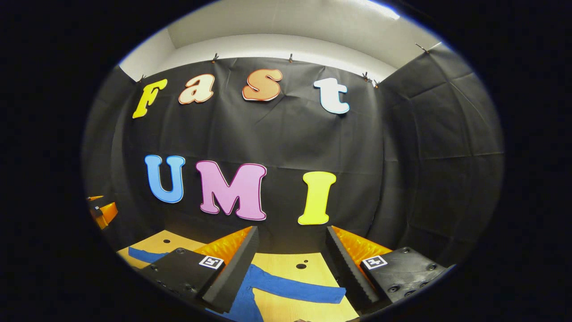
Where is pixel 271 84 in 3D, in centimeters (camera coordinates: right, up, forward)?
(-9.0, 51.6, 70.2)

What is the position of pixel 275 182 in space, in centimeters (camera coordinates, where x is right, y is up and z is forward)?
(-5.6, -9.9, 67.7)

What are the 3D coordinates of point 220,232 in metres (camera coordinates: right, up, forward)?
(-0.378, -0.439, 0.667)

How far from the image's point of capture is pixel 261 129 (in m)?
0.683

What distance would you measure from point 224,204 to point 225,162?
0.239 m

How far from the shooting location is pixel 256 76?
0.698 meters

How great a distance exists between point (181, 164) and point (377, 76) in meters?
1.591

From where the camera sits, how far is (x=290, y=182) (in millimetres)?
684

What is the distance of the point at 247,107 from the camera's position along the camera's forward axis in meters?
0.680

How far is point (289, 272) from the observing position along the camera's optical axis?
1.700 feet

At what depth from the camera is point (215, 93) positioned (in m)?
0.653

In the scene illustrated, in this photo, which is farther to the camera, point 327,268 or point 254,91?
point 254,91

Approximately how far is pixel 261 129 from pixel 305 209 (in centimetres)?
50.9

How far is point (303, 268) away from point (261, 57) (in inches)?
57.61

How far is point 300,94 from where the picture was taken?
0.713m

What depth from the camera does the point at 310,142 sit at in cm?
69.9

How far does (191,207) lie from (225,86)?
0.808m

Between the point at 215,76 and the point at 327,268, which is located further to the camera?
the point at 215,76

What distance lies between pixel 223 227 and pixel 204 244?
26.4 cm

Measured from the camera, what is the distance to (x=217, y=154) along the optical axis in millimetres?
652

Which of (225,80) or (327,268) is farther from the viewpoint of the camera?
(225,80)
